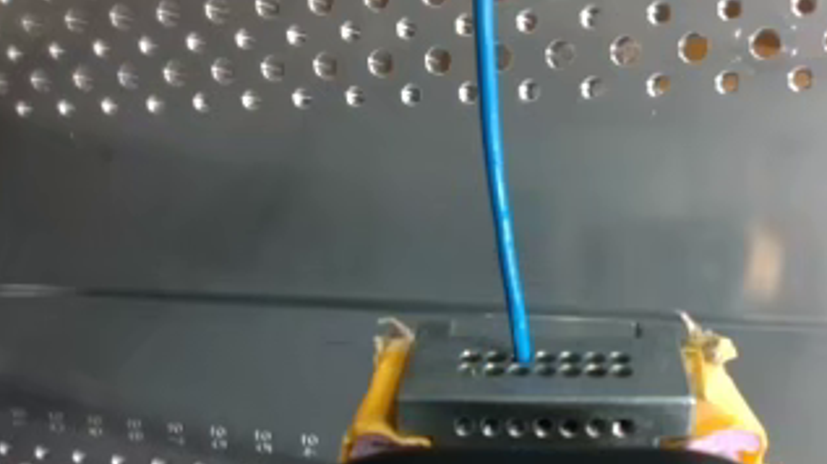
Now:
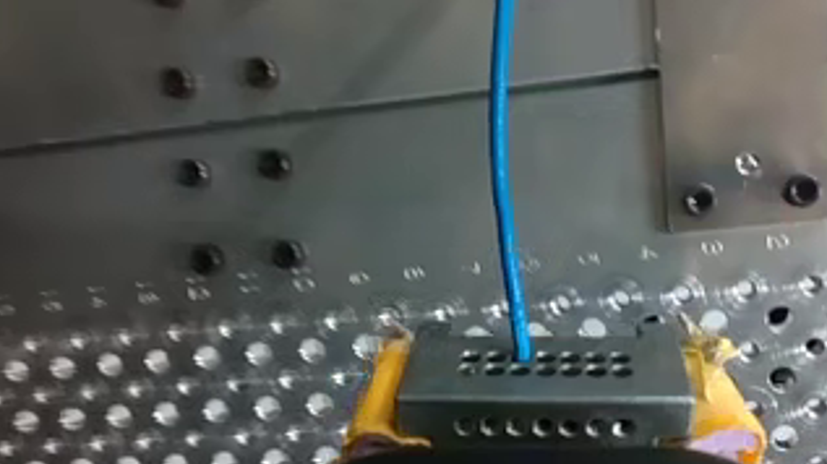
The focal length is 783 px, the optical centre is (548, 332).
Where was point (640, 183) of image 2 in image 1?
out of view
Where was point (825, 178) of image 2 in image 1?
out of view
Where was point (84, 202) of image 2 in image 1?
out of view
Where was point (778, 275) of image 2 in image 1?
out of view
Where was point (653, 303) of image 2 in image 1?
out of view
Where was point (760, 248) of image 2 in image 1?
out of view
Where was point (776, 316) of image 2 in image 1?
out of view
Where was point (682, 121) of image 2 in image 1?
out of view
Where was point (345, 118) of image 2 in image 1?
out of view
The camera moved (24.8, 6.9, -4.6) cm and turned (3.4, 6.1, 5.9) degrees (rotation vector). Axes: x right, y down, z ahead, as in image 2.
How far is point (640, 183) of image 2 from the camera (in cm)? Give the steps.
Same point in image 1: out of view, so can't triangulate
Depth ≈ 27.0 cm
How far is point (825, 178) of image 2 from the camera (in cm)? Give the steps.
Same point in image 1: out of view, so can't triangulate
Depth ≈ 25.8 cm
